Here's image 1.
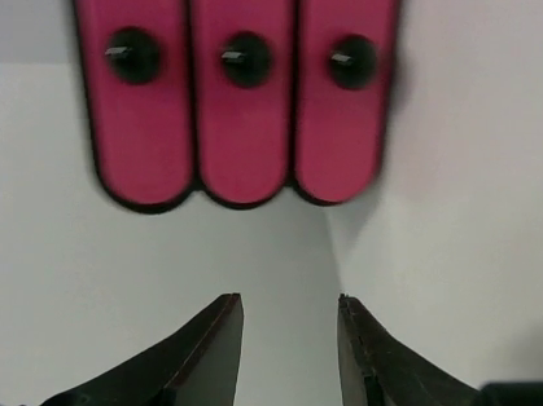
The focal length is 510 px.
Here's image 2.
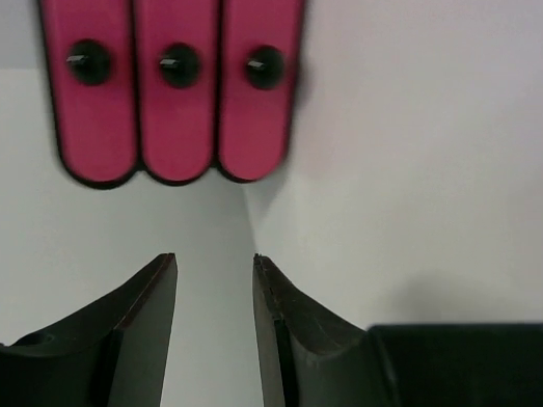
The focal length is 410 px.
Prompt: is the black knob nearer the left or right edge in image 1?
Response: left

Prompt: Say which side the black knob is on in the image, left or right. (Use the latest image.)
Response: left

